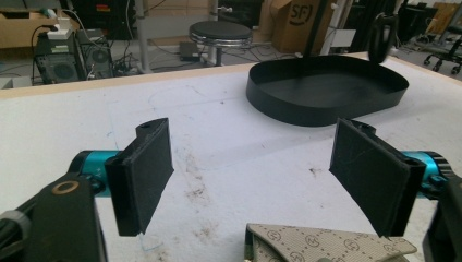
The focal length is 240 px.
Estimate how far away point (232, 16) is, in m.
2.61
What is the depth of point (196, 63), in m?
2.12
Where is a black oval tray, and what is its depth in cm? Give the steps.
Pixel: (308, 91)
Endpoints: (246, 91), (404, 91)
Size in pixels = 404 - 246 = 158 px
True size ≈ 24.5 cm
Distance from the camera = focal length · true size / size in pixels = 240 · 24.5 / 158 = 37.2 cm
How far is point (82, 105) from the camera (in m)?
0.30
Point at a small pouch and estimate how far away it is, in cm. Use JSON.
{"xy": [276, 242], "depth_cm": 14.0}
